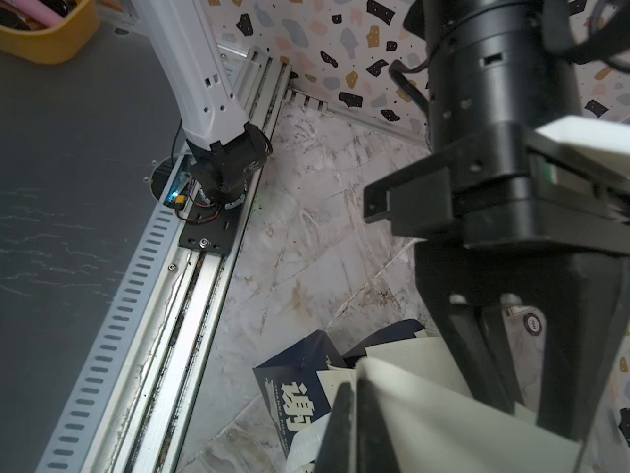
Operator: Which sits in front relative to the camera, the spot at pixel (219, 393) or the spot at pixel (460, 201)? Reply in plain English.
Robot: That's the spot at pixel (460, 201).
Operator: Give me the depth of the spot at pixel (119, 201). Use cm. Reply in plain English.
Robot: Roughly 49.3 centimetres.
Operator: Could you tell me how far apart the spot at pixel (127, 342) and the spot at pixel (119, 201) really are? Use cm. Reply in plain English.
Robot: About 18.5 centimetres.
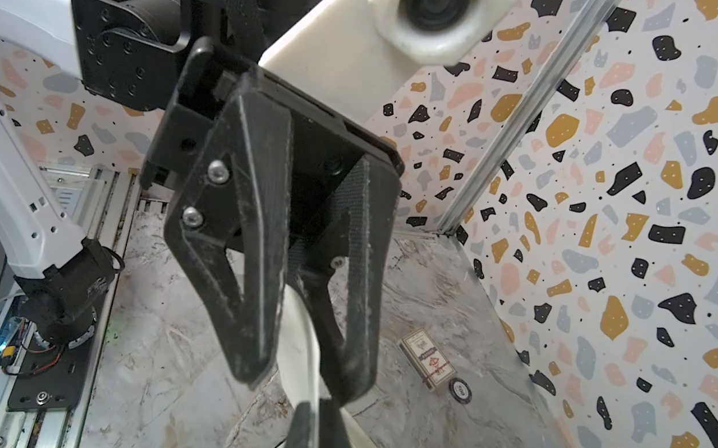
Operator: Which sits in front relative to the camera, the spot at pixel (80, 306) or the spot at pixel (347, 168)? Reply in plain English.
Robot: That's the spot at pixel (347, 168).
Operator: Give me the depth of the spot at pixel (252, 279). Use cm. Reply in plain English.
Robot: Roughly 10.8 centimetres.
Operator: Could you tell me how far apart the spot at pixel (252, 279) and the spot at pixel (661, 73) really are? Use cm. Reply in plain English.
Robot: About 74.7 centimetres.
